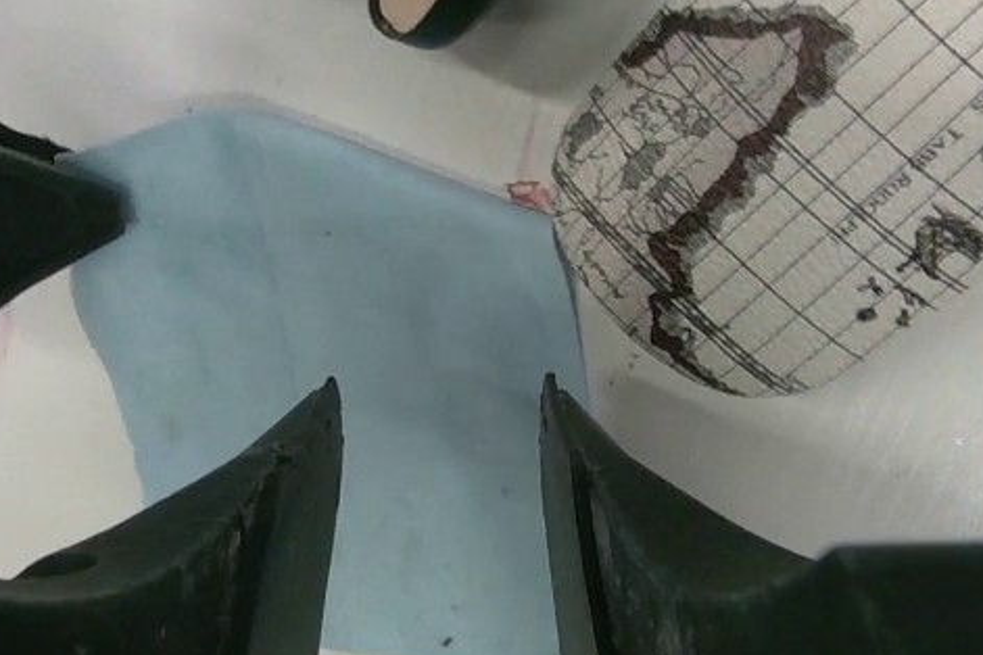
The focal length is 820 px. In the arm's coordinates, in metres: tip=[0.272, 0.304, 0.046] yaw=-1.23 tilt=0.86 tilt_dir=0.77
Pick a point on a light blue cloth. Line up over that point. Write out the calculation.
Light blue cloth: at (289, 257)
Where the gripper would land: (508, 379)
Gap right in the picture ≈ -0.057 m
Gap up in the picture ≈ 0.025 m
Picture right, in the arm's axes = (cos(yaw), sin(yaw)) = (cos(-1.23), sin(-1.23)) = (0.334, -0.942)
Picture up, in the arm's axes = (-sin(yaw), cos(yaw)) = (0.942, 0.334)
Move = gap right × picture right + gap up × picture up = -0.057 × (0.334, -0.942) + 0.025 × (0.942, 0.334) = (0.005, 0.062) m
Target = tip + move = (0.272, 0.304) + (0.005, 0.062) = (0.277, 0.366) m
Distance to move = √(0.005² + 0.062²) = 0.062 m
Lined up to begin with (within 0.02 m)? 0.062 ≥ 0.02, so no
